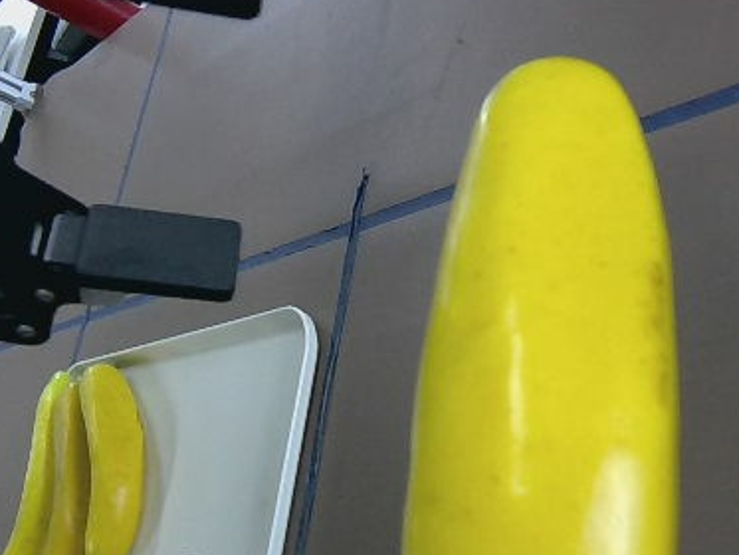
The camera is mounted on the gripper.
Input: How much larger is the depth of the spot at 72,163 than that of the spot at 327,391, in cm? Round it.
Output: About 54 cm.
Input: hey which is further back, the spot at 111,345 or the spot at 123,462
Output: The spot at 111,345.
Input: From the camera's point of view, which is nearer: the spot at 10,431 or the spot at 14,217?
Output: The spot at 14,217.
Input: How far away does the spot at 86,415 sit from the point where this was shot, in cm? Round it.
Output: About 72 cm.
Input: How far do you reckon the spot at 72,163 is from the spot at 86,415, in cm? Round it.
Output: About 46 cm.
